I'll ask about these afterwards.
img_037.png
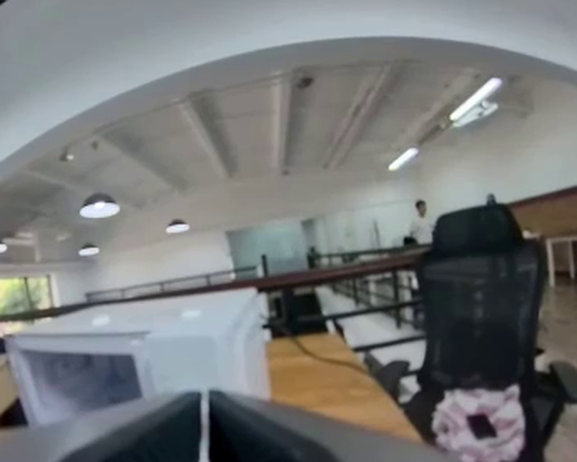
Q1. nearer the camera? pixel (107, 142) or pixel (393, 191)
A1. That's pixel (107, 142).

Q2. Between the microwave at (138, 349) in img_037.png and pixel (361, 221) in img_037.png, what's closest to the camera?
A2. It looks like the microwave at (138, 349) in img_037.png is nearer.

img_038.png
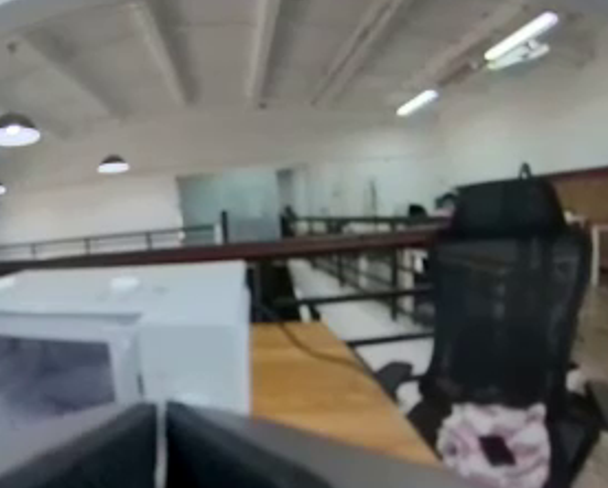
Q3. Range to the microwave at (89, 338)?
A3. 0.26 metres, roughly.

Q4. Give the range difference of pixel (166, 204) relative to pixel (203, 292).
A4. 4.66 metres farther.

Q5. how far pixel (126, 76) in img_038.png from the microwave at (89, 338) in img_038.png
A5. ~4.97 metres

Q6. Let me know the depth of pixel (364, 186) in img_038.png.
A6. Maybe 5.68 metres.

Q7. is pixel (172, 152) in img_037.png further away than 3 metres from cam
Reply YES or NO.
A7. YES.

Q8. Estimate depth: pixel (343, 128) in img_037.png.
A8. Looks like 4.81 metres.

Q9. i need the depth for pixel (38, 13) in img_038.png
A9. Somewhere near 0.96 metres.

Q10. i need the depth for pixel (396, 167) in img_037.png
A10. Close to 5.99 metres.

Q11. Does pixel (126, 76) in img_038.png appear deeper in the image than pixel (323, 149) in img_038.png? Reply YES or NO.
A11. NO.

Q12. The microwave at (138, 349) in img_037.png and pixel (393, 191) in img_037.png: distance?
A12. It's about 6.21 metres.

